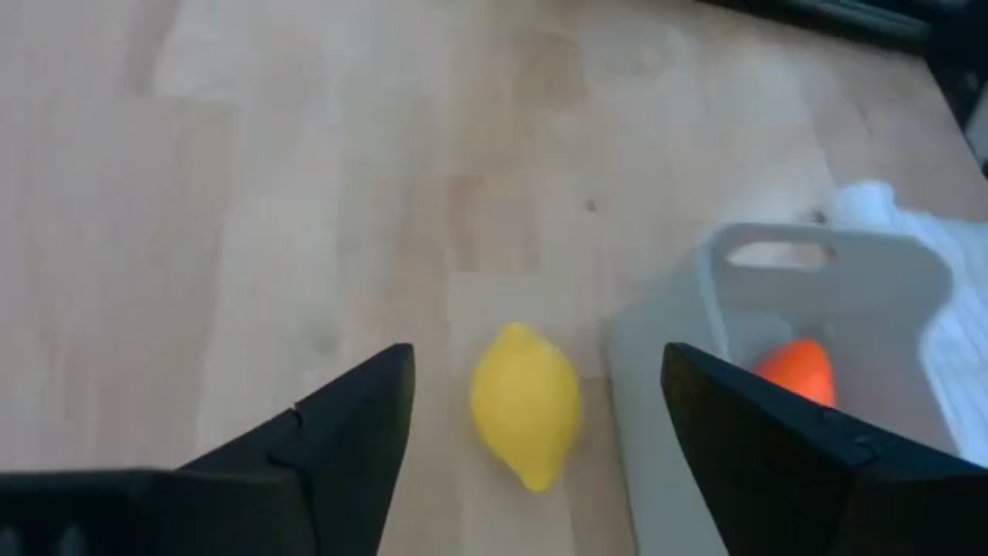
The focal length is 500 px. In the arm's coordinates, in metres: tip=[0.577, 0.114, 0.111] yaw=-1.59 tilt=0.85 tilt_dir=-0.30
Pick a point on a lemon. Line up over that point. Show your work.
Lemon: at (525, 405)
Spot straight below the gripper: (444, 442)
Offset right in the picture ≈ 0.021 m
Offset up in the picture ≈ 0.008 m
Picture right, in the arm's axes = (cos(yaw), sin(yaw)) = (cos(-1.59), sin(-1.59)) = (-0.019, -1.000)
Picture up, in the arm's axes = (-sin(yaw), cos(yaw)) = (1.000, -0.019)
Move = offset right × picture right + offset up × picture up = 0.021 × (-0.019, -1.000) + 0.008 × (1.000, -0.019) = (0.008, -0.021) m
Target = tip + move = (0.577, 0.114) + (0.008, -0.021) = (0.585, 0.093) m
Length of the move = √(0.008² + (-0.021)²) = 0.022 m
Already lined up (within 0.02 m)? 0.022 ≥ 0.02, so no
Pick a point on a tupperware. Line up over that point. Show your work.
Tupperware: at (865, 294)
Spot straight below the gripper: (444, 442)
Offset right in the picture ≈ 0.192 m
Offset up in the picture ≈ 0.070 m
Picture right, in the arm's axes = (cos(yaw), sin(yaw)) = (cos(-1.59), sin(-1.59)) = (-0.019, -1.000)
Picture up, in the arm's axes = (-sin(yaw), cos(yaw)) = (1.000, -0.019)
Move = offset right × picture right + offset up × picture up = 0.192 × (-0.019, -1.000) + 0.070 × (1.000, -0.019) = (0.066, -0.193) m
Target = tip + move = (0.577, 0.114) + (0.066, -0.193) = (0.643, -0.079) m
Length of the move = √(0.066² + (-0.193)²) = 0.204 m
Already lined up (within 0.02 m)? 0.204 ≥ 0.02, so no
